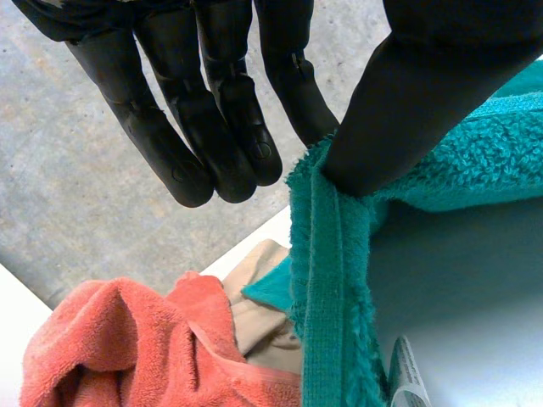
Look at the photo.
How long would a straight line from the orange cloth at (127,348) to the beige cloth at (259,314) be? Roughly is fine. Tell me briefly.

Roughly 125 mm.

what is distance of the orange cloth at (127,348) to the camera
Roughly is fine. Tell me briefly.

It's 287 mm away.

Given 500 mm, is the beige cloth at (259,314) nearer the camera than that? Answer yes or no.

yes

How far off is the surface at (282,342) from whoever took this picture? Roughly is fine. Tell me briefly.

I'd say 302 mm.

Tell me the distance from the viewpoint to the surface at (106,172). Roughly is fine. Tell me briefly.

Approximately 580 mm.

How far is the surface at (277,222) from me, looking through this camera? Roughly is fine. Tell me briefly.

Estimated at 637 mm.

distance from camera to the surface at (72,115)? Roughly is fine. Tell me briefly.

Looks like 552 mm.

